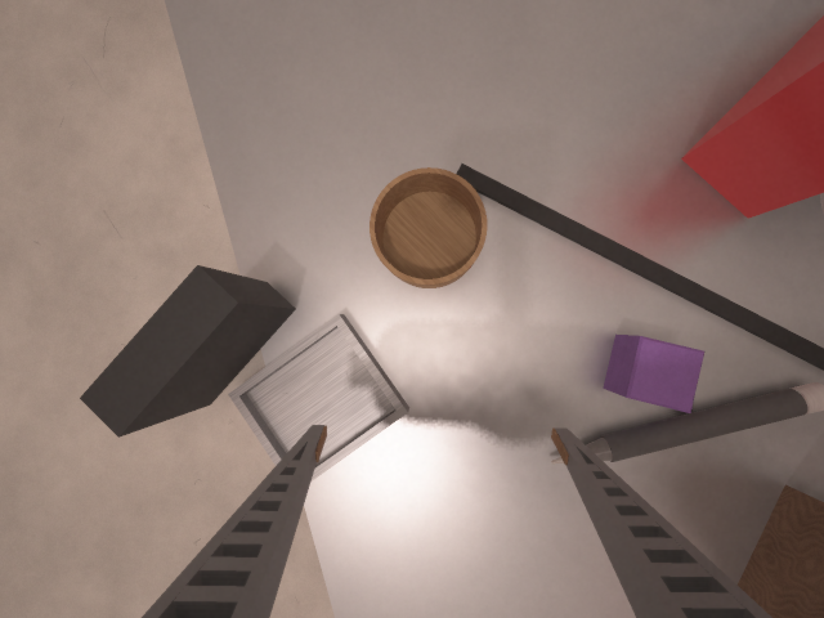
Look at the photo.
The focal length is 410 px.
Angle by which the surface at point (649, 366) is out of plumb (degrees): 90 degrees
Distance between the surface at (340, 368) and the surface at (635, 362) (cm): 14.2 cm
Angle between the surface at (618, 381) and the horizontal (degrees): 90 degrees
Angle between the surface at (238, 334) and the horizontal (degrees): 90 degrees
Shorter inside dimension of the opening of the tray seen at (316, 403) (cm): 5.2 cm
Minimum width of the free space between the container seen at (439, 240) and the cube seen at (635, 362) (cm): 8.1 cm
